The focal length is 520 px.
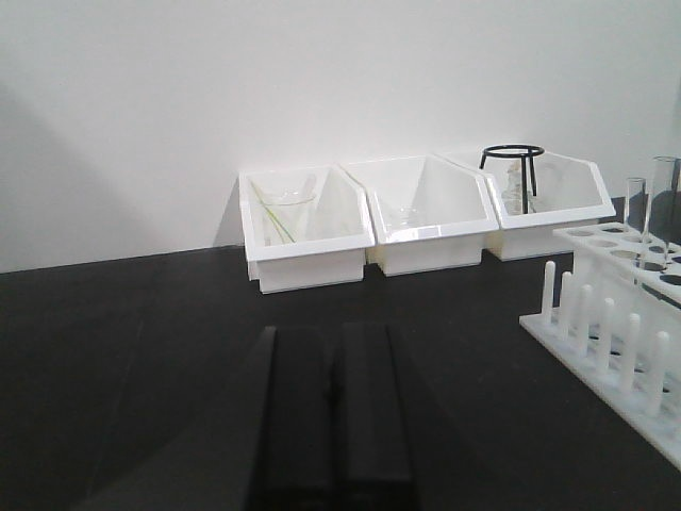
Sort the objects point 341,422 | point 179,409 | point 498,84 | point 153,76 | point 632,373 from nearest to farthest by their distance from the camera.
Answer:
point 341,422, point 632,373, point 179,409, point 153,76, point 498,84

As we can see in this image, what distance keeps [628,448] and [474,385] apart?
0.12 metres

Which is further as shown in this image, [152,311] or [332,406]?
[152,311]

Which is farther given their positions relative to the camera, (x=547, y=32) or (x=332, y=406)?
(x=547, y=32)

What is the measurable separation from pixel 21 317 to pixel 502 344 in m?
0.55

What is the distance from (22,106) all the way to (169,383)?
48.0 centimetres

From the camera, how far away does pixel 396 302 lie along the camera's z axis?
594mm

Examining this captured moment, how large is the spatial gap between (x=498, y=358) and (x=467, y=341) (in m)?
0.04

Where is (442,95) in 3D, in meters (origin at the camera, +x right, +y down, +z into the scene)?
(0.176, -0.218, 0.825)

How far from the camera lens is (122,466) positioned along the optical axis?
0.38m

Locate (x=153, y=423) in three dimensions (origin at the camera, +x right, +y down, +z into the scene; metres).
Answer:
(-0.142, 0.152, 0.422)

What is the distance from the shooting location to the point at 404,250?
65.0 cm

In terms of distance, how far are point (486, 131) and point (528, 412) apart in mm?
557

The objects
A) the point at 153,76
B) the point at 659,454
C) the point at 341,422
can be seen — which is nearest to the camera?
the point at 341,422

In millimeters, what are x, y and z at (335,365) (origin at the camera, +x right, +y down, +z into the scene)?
(1, 25, 99)

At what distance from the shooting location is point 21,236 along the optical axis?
76.9 cm

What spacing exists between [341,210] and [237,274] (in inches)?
6.51

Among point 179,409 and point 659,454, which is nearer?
point 659,454

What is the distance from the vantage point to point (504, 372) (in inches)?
17.90

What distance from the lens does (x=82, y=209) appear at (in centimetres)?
77.3

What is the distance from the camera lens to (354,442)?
0.08 meters

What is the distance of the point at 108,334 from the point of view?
1.881ft

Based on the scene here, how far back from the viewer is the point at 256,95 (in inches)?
30.35
